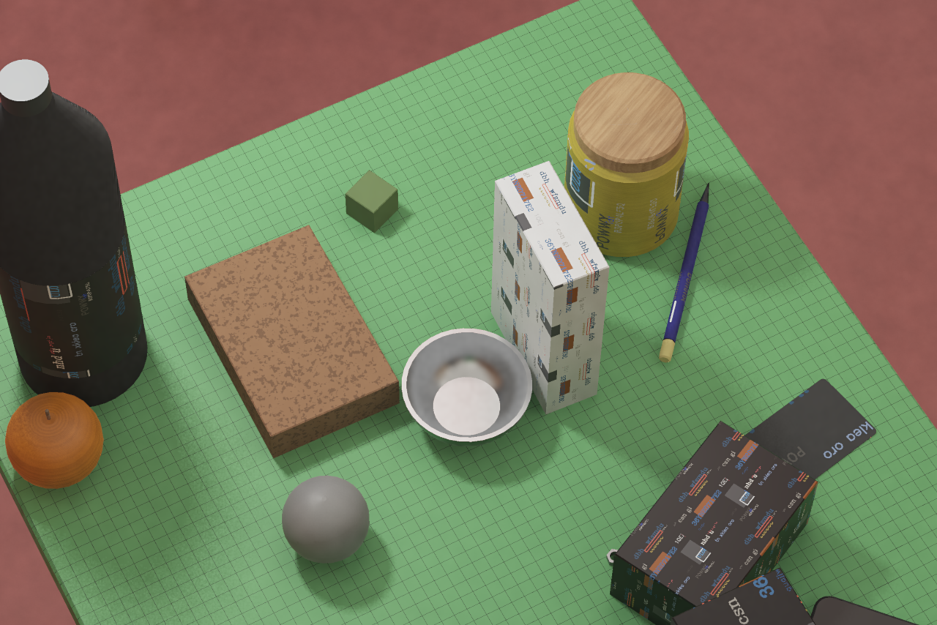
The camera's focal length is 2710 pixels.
distance from camera to the bottle seen at [64, 245]?
1.66m
how far away is the bottle seen at [64, 245] from the box seen at [712, 528]
0.44m
Which has the larger distance to the camera, the bowl seen at [466, 386] or the point at [692, 70]?
the point at [692, 70]
